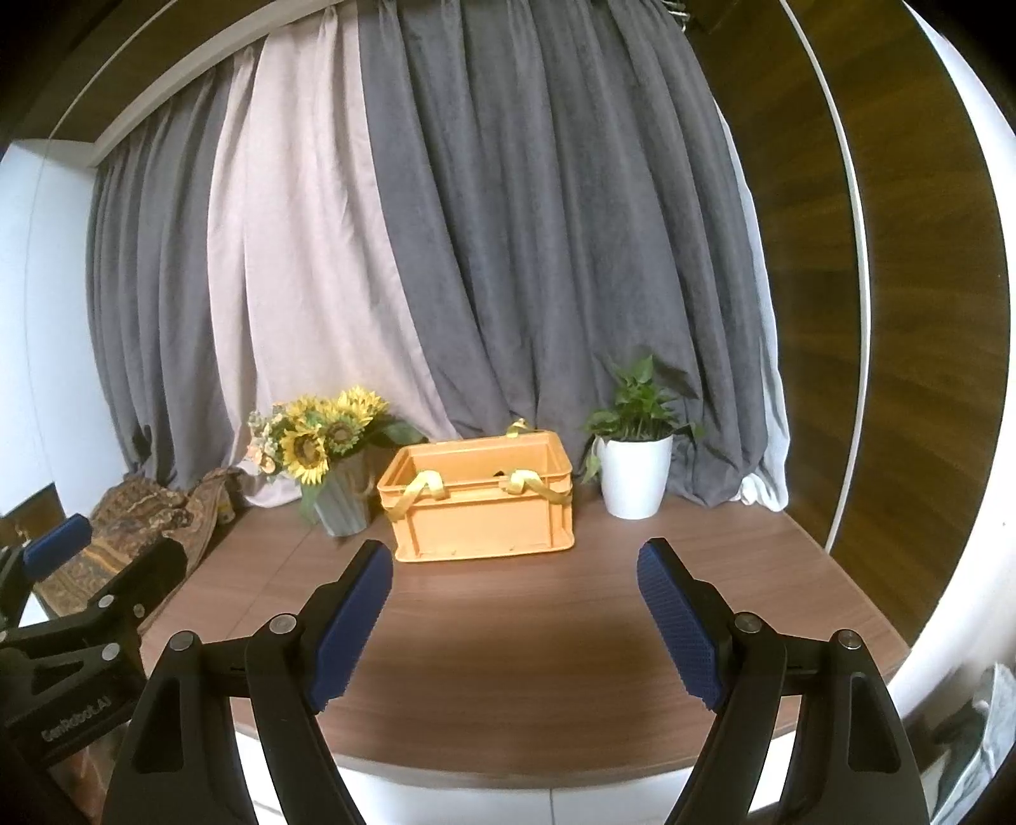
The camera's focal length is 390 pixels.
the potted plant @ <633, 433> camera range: 0.64 m
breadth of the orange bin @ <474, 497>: 0.28 m
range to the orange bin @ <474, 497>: 0.56 m
